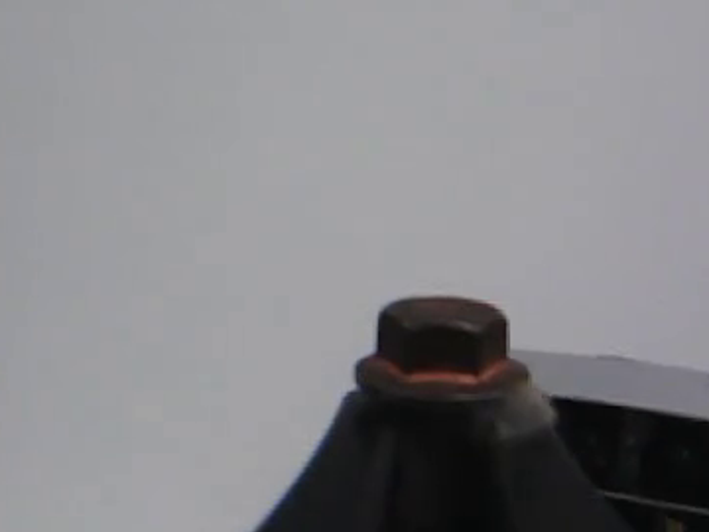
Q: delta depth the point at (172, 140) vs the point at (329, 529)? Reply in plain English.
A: The point at (172, 140) is 23.2 in farther back.
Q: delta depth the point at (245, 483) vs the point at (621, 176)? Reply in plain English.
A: The point at (245, 483) is 4.2 in farther back.
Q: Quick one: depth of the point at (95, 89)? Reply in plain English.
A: Its depth is about 26.9 in.
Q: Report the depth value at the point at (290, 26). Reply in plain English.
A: The camera is 25.2 in from the point at (290, 26).
